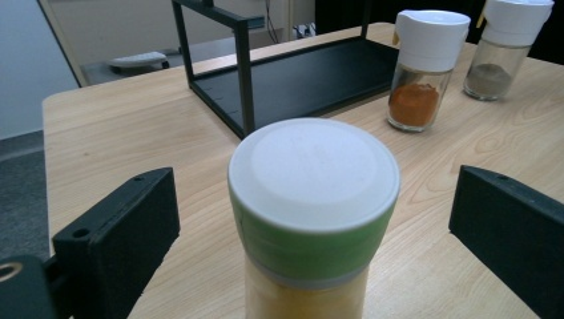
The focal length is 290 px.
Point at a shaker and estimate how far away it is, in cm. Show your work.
Pixel: (515, 16)
Edge pixels: (483, 34), (525, 56)
Size in the image = sqrt((525 - 483)^2 + (56 - 34)^2) = 47 px
Actual size ≈ 6.7 cm
Distance from the camera = focal length * actual size / size in the image = 290 * 6.7 / 47 = 41.3 cm
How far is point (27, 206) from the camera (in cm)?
113.0
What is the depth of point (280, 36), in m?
1.93
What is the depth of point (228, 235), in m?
0.25
